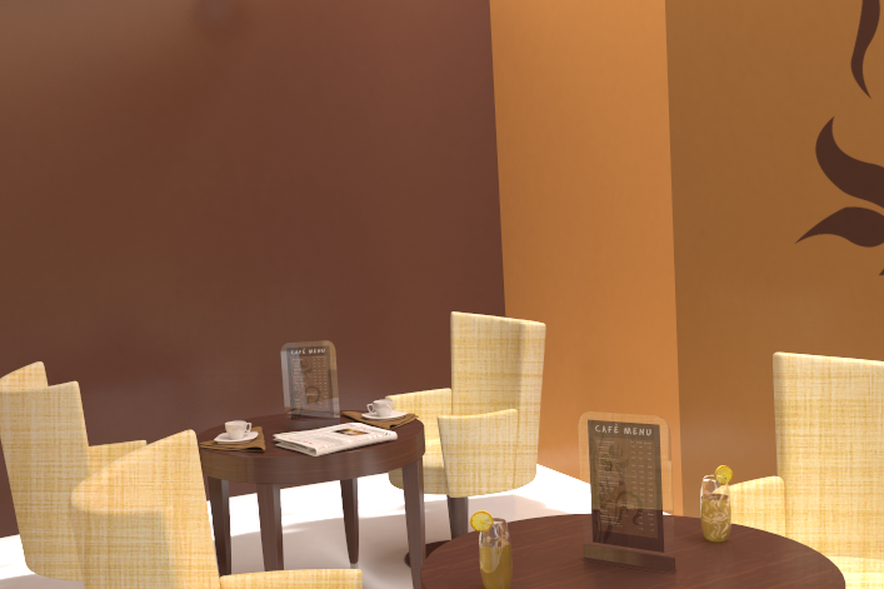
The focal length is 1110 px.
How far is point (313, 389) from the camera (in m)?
4.204
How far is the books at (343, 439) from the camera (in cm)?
394.8
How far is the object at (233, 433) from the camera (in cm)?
406.3
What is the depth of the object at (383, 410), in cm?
431.2
